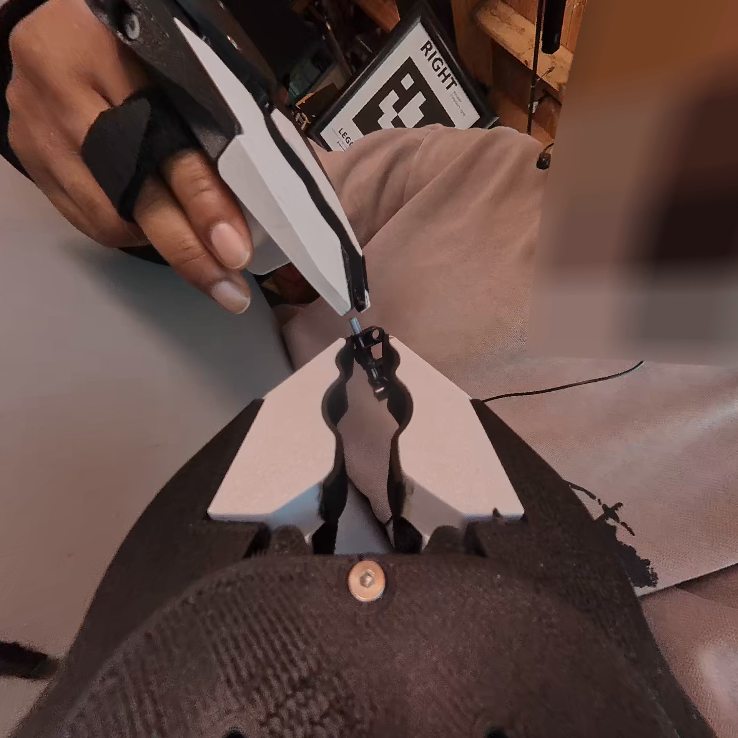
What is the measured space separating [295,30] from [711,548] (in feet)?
4.283

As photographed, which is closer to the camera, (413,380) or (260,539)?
(260,539)

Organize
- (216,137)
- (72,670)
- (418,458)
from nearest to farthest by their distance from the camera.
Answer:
(72,670)
(418,458)
(216,137)

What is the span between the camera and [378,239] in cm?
29.9

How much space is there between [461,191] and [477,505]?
0.297 meters

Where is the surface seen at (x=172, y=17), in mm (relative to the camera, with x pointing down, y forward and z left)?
(-107, 95, 60)

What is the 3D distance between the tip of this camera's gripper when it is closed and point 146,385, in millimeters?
114

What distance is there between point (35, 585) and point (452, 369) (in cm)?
23.3

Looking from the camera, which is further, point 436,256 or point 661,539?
point 436,256

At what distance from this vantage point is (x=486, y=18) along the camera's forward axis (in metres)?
3.414

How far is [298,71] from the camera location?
13.185 ft

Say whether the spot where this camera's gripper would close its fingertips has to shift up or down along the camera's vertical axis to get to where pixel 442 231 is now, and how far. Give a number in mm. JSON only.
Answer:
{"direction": "up", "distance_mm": 110}

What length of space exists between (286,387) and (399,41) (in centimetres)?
80.0

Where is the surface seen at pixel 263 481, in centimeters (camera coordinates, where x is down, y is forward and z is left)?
(2.5, 7.0, 2.4)

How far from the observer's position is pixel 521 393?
23.0 centimetres

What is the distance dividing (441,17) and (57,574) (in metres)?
5.296

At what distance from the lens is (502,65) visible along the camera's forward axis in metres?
3.898

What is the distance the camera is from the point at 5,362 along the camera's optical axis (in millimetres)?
116

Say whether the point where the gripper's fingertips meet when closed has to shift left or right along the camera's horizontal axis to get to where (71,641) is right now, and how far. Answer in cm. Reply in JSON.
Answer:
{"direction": "left", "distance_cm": 8.5}

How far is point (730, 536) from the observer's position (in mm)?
183

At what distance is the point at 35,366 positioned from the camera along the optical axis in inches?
4.81

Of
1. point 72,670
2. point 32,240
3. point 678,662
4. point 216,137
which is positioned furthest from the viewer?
point 678,662

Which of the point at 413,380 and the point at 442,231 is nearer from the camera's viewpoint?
the point at 413,380

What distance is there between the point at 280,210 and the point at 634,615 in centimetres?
13.0

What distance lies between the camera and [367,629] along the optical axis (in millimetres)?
45

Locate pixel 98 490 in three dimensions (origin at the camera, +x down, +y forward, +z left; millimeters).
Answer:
(45, 114, 100)

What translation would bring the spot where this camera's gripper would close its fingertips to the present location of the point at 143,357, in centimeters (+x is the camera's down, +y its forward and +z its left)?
(0.8, 1.2, 12.0)
